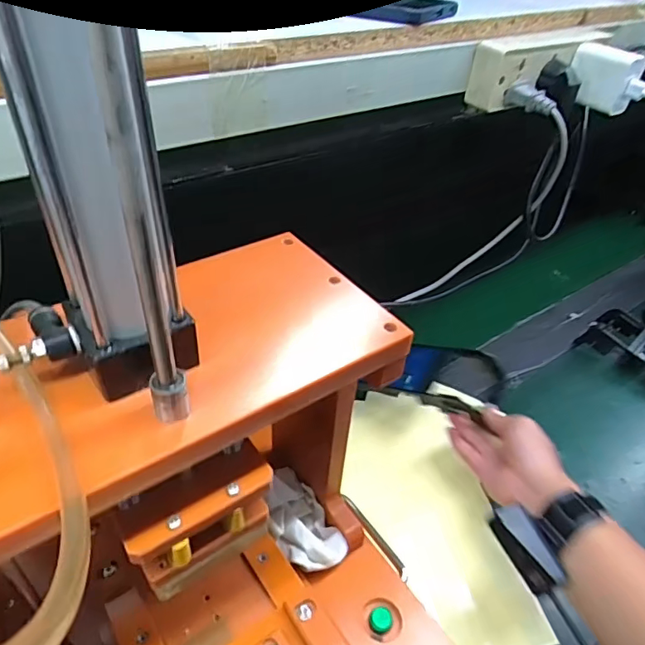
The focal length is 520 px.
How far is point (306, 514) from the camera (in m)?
0.404
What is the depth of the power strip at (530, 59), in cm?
49.1
